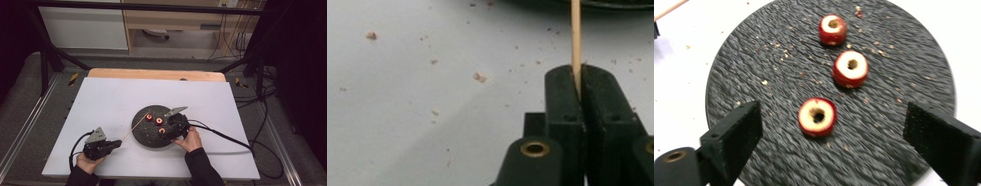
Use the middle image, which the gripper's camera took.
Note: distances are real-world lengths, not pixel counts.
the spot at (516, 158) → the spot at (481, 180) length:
66 mm
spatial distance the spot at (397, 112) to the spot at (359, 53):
36 mm
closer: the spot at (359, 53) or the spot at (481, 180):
the spot at (481, 180)
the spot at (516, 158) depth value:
69 mm
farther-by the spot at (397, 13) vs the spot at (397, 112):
29 mm
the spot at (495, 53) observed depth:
162 mm
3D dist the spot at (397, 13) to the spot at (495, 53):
54 mm
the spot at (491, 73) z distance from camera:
156 mm
